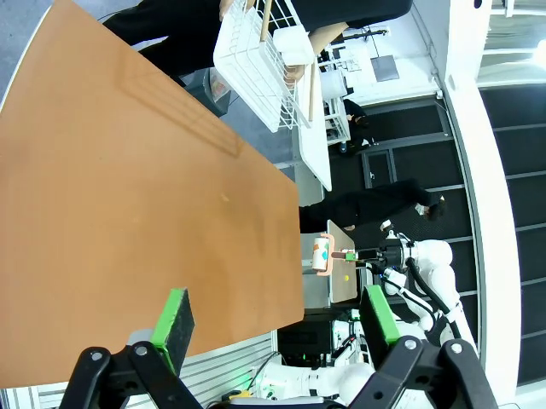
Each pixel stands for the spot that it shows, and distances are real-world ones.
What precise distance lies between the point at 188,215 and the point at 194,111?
0.256 meters

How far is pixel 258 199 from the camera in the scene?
3.157 feet

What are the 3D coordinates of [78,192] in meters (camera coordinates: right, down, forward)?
(-0.285, -0.024, 0.390)

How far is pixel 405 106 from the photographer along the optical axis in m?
3.284

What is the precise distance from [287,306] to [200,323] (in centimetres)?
50.7

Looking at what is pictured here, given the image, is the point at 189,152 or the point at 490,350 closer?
the point at 189,152

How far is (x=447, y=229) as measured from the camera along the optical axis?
289.4 cm

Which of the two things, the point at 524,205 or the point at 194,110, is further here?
the point at 524,205

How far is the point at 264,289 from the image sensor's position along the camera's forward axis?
0.912m

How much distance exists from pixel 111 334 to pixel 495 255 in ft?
10.689

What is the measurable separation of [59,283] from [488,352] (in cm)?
341.6

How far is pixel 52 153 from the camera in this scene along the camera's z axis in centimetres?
35.2

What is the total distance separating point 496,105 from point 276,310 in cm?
348.2

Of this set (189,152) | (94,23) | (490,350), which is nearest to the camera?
(94,23)

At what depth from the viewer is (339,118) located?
9.537ft

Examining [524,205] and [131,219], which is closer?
[131,219]

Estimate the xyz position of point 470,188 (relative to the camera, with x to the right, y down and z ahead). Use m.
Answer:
(2.092, -0.215, 2.810)

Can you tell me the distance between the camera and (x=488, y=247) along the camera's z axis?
2553 mm

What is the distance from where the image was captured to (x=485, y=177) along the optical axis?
2.689m

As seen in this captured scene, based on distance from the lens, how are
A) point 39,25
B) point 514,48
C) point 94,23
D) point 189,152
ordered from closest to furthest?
point 39,25
point 94,23
point 189,152
point 514,48

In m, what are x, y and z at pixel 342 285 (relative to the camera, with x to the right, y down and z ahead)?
(0.451, 0.497, 1.926)

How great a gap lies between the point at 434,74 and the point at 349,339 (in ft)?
10.251

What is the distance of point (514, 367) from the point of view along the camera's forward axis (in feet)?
7.051
